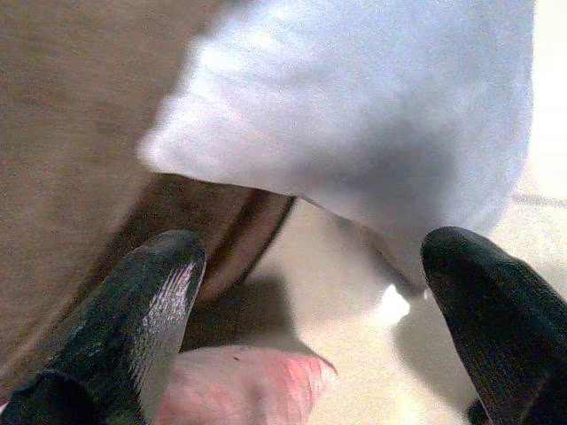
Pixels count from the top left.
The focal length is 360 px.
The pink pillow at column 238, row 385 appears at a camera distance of 0.33 m.
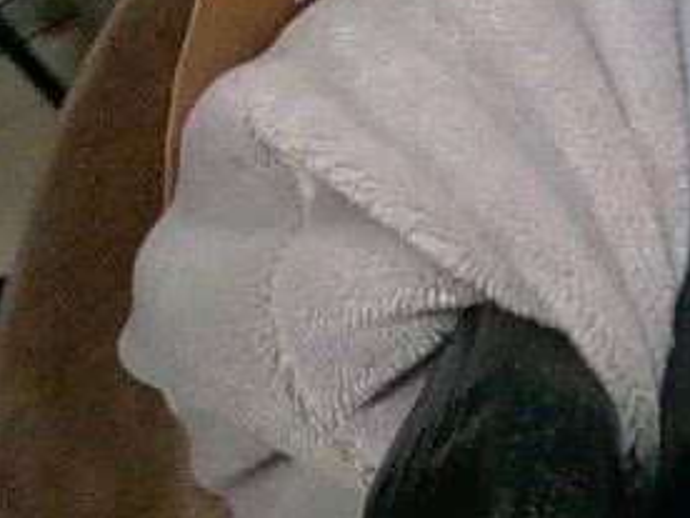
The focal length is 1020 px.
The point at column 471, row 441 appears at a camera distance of 0.07 m.
